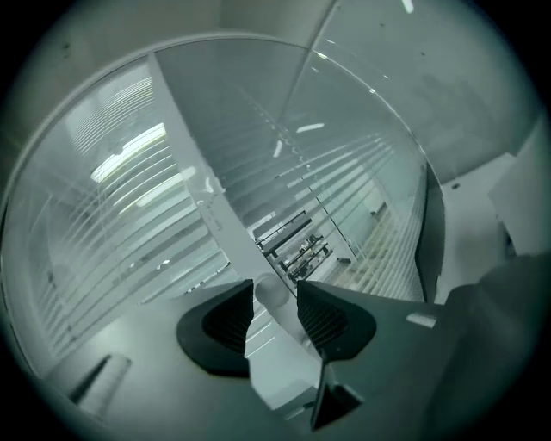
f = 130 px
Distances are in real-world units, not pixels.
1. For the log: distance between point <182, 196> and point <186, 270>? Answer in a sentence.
Measured point to point, point <182, 196> and point <186, 270> are 3.4 inches apart.
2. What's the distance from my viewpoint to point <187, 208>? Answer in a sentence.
The camera depth at point <187, 208> is 5.3 inches.
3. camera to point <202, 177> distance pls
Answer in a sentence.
Point <202, 177> sits 5.4 inches from the camera.
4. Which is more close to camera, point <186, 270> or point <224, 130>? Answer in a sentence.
When point <186, 270> and point <224, 130> are compared by distance to the camera, the closer is point <186, 270>.
